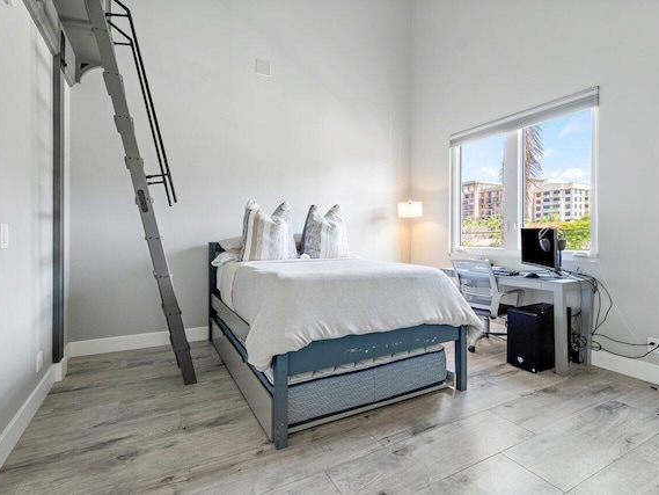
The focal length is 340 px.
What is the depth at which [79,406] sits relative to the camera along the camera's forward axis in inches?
78.9

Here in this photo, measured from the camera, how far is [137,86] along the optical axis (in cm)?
307

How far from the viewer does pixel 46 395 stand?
211 centimetres

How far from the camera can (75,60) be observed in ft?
8.93

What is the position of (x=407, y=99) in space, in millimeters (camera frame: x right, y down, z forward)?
(1031, -1972, 4587)

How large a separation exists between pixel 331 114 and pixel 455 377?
3.10m

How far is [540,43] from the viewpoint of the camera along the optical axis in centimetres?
311

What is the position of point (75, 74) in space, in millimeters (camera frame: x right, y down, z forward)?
(-2091, -1422, 2781)

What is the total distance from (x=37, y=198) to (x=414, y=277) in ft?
7.58

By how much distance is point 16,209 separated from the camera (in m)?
1.72

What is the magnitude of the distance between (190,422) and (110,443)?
14.6 inches

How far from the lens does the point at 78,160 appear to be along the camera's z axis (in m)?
2.87

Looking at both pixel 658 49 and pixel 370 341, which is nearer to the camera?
pixel 370 341

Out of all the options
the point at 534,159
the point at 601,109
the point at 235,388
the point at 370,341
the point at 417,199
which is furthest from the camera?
the point at 417,199

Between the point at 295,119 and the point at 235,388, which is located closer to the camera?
the point at 235,388

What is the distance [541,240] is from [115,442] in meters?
3.17

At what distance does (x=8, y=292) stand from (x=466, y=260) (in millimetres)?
3194

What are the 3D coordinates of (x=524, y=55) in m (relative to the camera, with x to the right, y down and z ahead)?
(1.81, -1.79, 3.24)

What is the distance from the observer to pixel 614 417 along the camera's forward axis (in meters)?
1.94

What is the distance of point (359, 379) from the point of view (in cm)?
191

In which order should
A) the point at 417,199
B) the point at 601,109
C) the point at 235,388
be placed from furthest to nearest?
the point at 417,199, the point at 601,109, the point at 235,388

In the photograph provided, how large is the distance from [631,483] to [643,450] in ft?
1.09
